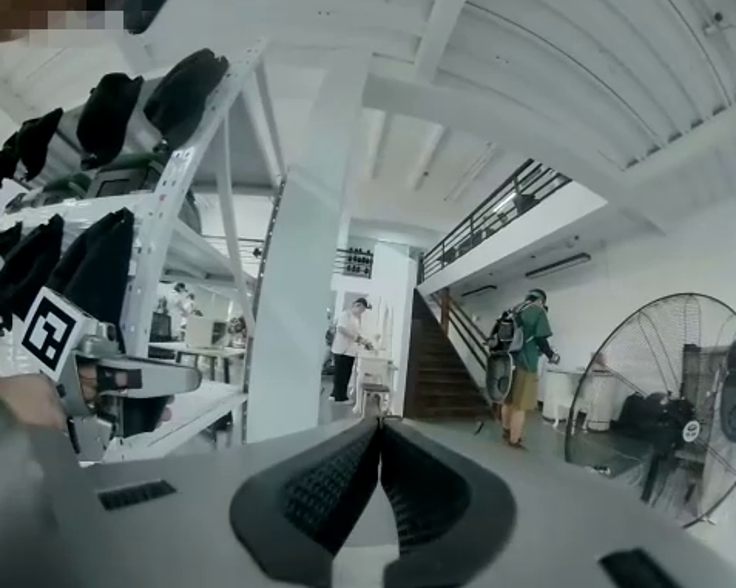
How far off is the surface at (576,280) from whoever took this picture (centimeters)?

287.3 cm

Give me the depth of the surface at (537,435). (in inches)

81.6 in

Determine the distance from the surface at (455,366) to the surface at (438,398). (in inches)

37.3 in

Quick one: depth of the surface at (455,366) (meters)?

3.785 m

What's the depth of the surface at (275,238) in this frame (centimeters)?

76.6 cm

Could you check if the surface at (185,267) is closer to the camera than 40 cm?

no

